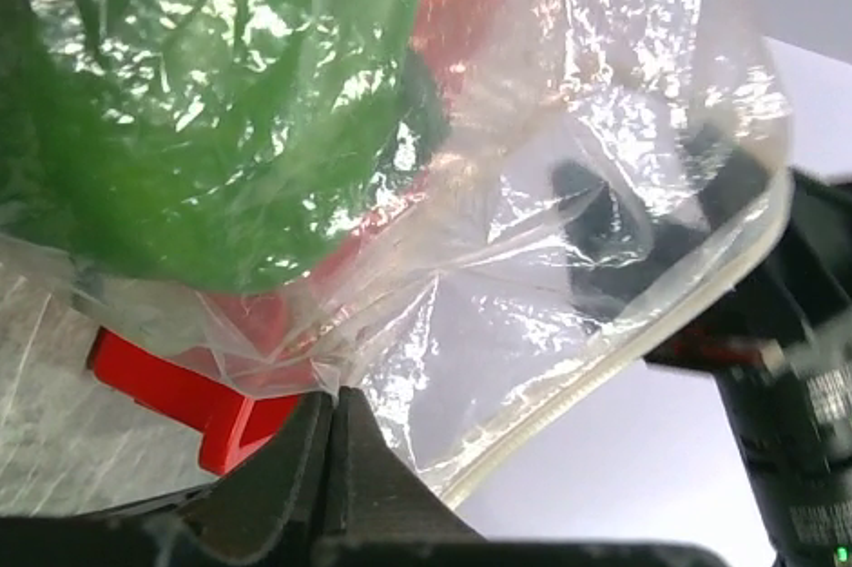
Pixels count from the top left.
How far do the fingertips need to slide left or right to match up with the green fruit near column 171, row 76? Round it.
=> Around 2 cm left.
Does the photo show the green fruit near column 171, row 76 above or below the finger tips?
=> The green fruit near column 171, row 76 appears above the finger tips in the photo.
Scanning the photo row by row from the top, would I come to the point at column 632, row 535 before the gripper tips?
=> No.
